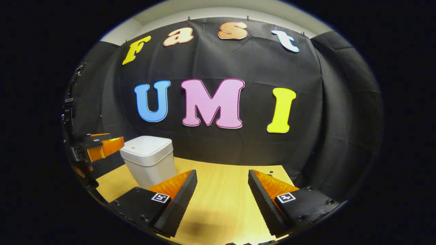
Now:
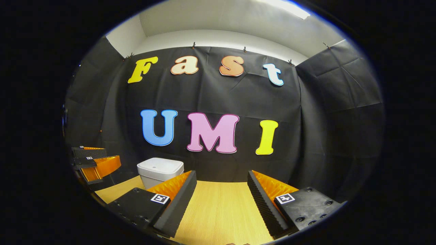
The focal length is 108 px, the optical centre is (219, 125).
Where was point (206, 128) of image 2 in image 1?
[204, 96]
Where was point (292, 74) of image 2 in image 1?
[307, 44]
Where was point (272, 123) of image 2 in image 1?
[288, 93]
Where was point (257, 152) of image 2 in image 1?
[268, 129]
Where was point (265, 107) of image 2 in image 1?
[279, 72]
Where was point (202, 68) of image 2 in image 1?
[197, 35]
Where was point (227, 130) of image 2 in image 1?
[229, 98]
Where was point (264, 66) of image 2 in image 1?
[273, 32]
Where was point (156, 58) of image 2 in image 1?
[149, 36]
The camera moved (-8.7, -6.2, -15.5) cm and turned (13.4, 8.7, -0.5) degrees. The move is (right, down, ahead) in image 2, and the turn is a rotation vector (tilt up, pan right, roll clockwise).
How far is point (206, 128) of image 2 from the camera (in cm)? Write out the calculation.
Match in image 1: (204, 96)
Lens distortion: too large to triangulate
Estimated depth ≈ 73.1 cm
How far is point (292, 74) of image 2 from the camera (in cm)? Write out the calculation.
Match in image 1: (307, 44)
Lens distortion: too large to triangulate
Estimated depth ≈ 84.3 cm
